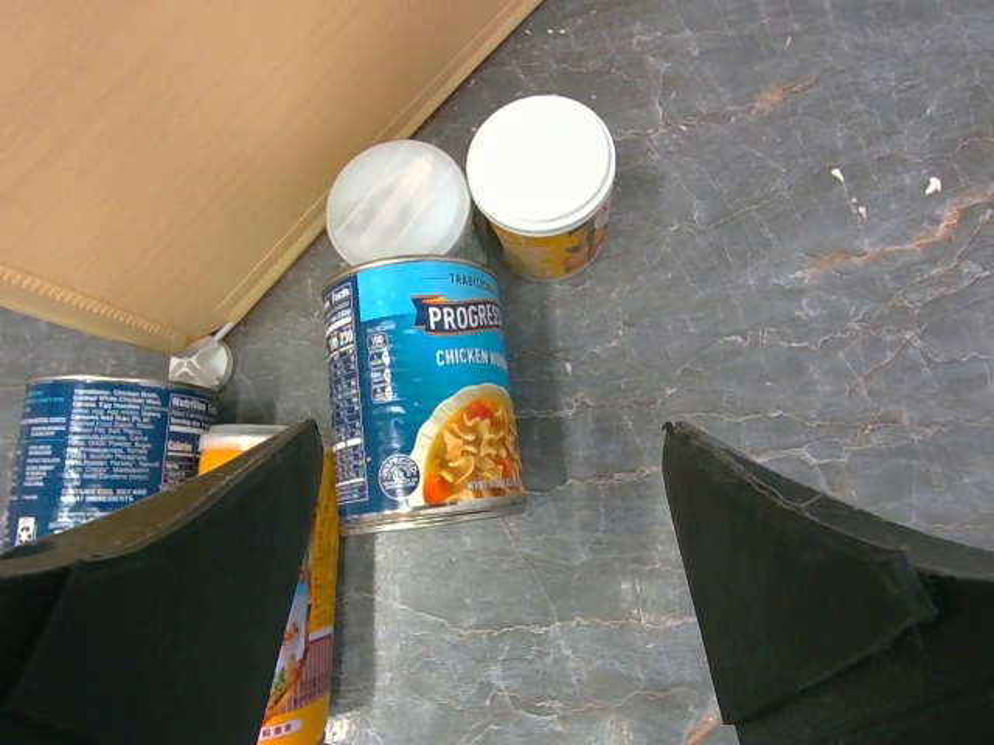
Which side of the orange can near (298,702) is its far side from the gripper, right or left, as the camera sees it? -> left
Cutting a strip off one side of this photo to lose the orange can near (298,702) but keep the white-lidded can near (539,162), which side should I cut, left or right? -> left
